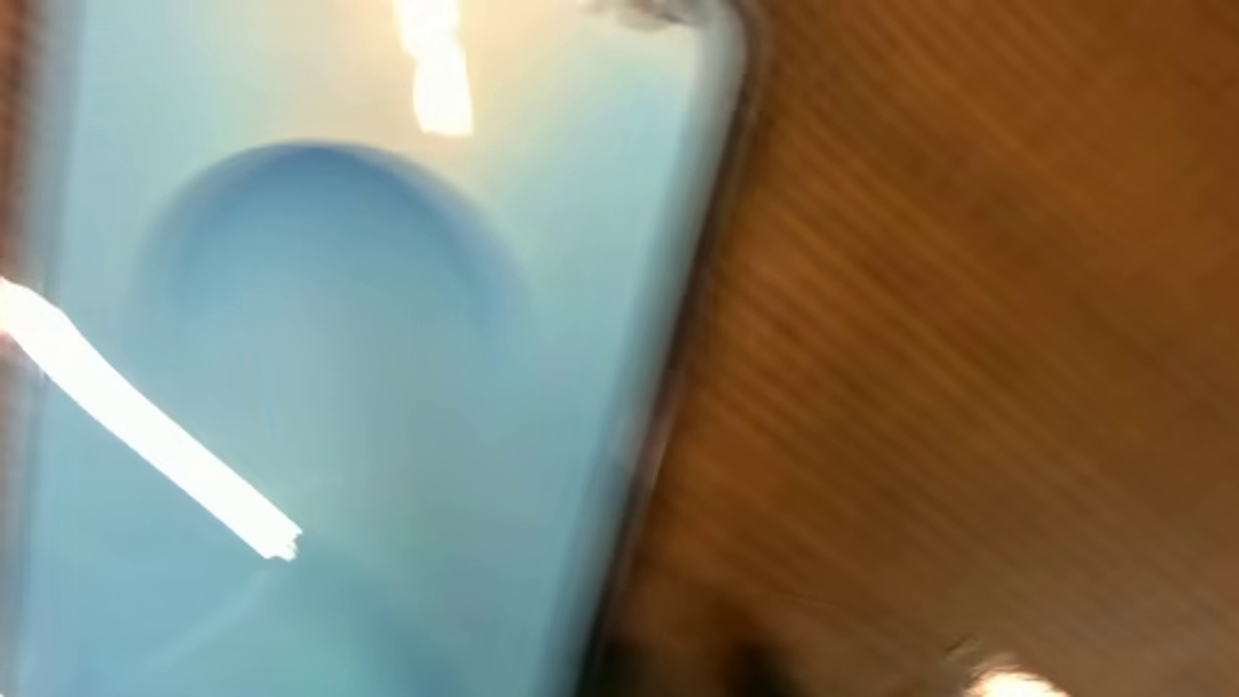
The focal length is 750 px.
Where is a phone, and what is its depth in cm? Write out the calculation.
Position in the image: (342, 296)
Edge pixels: (2, 387), (646, 436)
Span in pixels = sqrt((646 - 2)^2 + (436 - 387)^2) = 646 px
True span ≈ 7.9 cm
Depth = focal length * true span / span in pixels = 750 * 7.9 / 646 = 9.2 cm
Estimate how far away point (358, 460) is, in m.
0.09
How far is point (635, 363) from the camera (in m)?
0.09
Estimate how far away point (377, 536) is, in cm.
9.4
